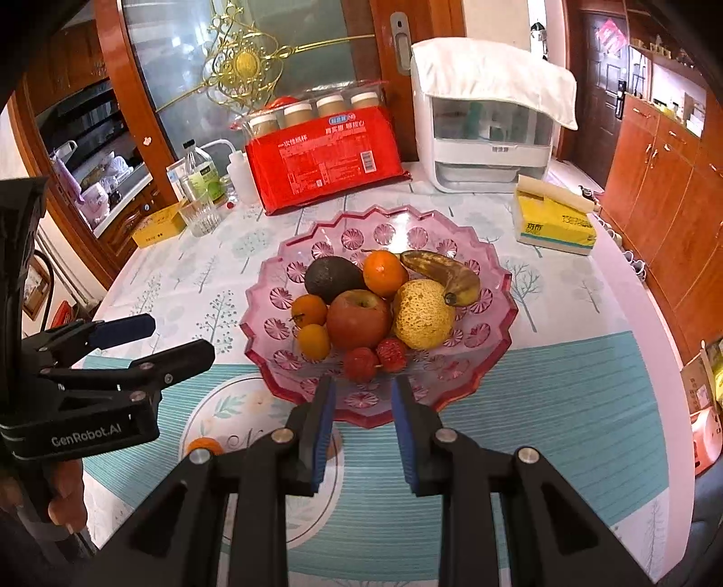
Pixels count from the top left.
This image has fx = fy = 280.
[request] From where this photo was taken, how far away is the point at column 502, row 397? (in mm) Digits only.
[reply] 246
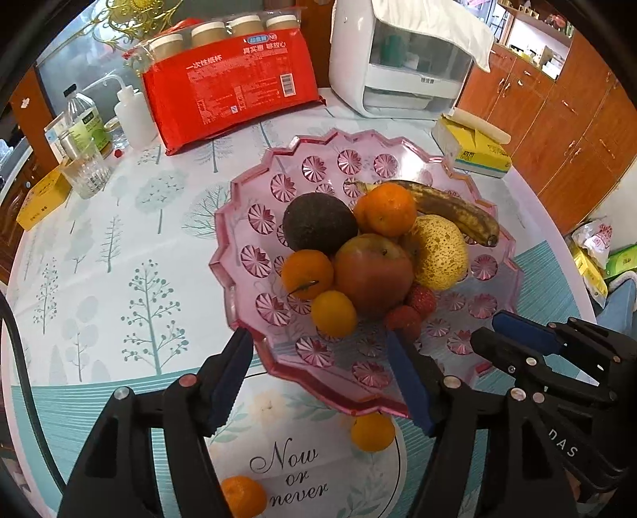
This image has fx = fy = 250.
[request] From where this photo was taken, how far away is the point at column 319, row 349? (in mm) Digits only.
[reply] 165
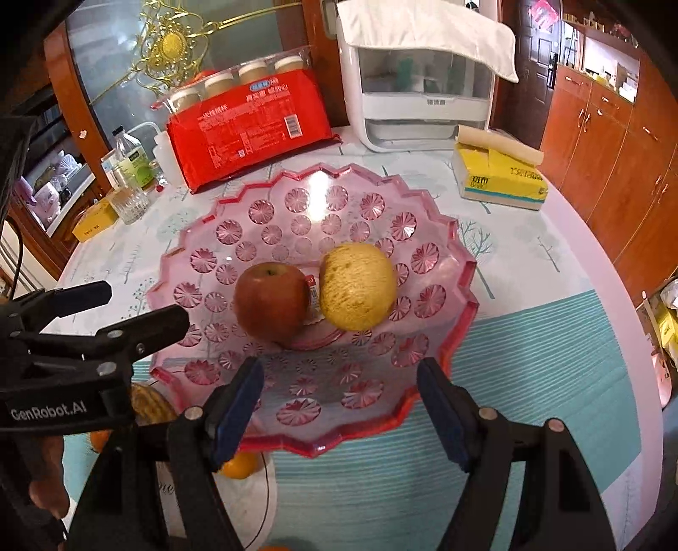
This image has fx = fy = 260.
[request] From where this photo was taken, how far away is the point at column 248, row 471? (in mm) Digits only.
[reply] 149
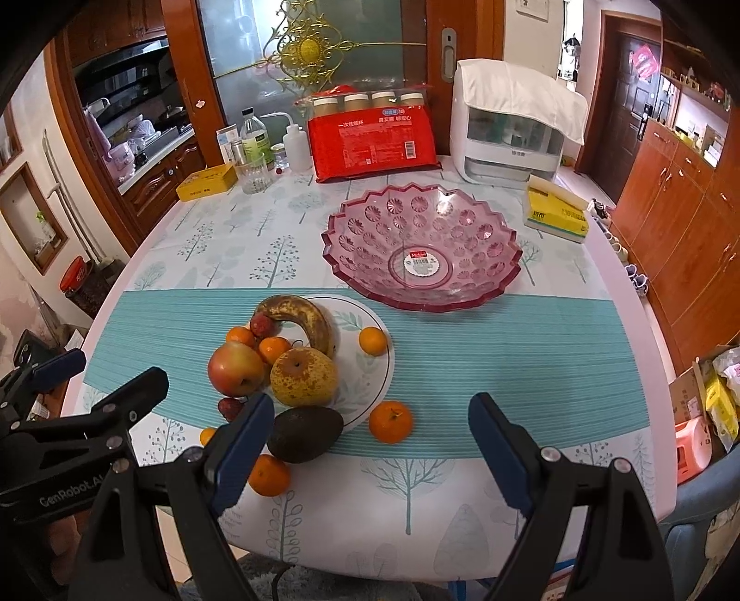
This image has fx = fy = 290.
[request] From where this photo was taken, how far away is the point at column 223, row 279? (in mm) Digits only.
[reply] 444
